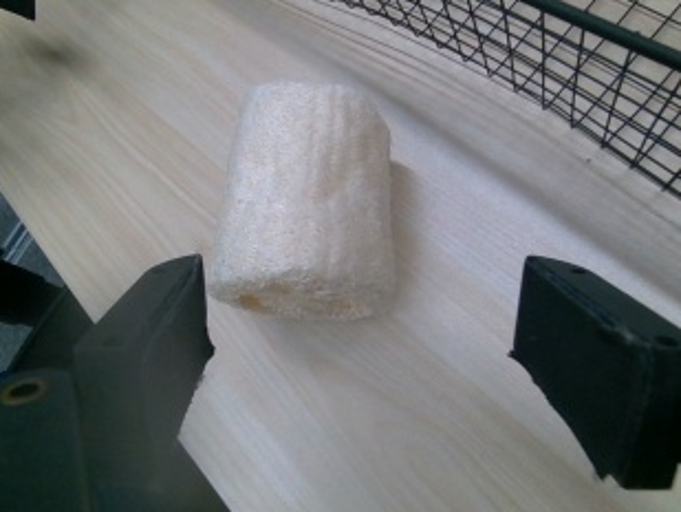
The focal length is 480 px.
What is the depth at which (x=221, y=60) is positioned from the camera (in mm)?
262

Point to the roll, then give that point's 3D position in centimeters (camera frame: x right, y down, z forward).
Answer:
(309, 208), at (-1.0, -1.5, 15.3)

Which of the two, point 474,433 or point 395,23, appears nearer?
point 474,433

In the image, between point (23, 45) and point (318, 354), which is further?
point (23, 45)

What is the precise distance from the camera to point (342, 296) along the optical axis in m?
0.163

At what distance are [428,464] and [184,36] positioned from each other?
26.1cm

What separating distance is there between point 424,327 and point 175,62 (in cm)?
21.0

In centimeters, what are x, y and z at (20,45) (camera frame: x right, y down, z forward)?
(-23.6, -15.6, 34.1)

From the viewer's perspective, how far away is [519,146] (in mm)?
193

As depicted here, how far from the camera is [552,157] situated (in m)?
0.187

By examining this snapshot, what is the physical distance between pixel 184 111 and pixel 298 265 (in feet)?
0.538

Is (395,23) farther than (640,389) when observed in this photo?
Yes

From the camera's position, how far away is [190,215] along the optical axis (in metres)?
0.246

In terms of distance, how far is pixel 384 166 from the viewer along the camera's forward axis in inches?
6.94

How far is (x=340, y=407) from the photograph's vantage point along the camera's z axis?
7.70 inches

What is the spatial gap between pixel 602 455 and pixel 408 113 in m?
0.166

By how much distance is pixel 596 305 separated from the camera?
80mm

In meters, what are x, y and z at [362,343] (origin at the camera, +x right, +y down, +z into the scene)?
(0.009, 0.036, 0.198)
